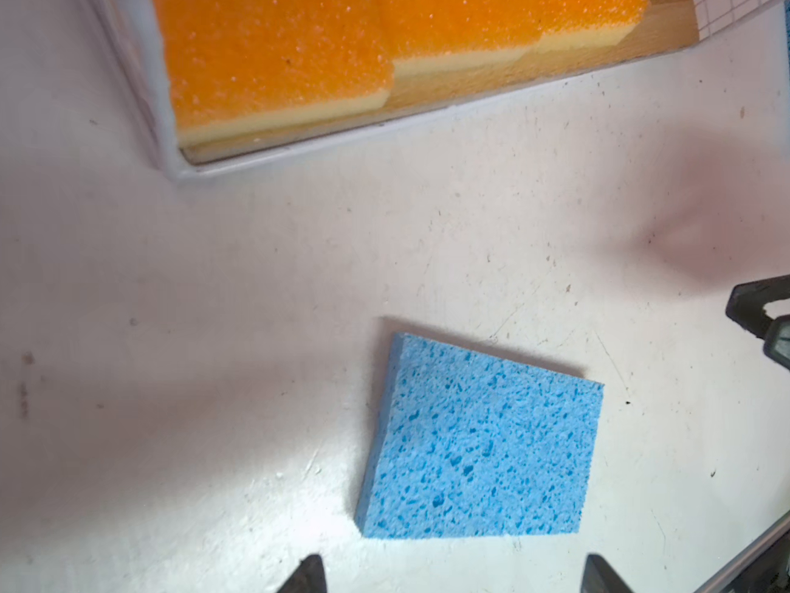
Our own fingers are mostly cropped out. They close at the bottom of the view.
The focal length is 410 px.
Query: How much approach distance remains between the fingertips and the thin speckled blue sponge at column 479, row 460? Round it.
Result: 8 centimeters ahead.
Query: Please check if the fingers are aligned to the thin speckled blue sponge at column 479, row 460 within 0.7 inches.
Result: No.
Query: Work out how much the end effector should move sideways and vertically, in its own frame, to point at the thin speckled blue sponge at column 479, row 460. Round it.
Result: It's 1 centimeter right and 3 centimeters down.
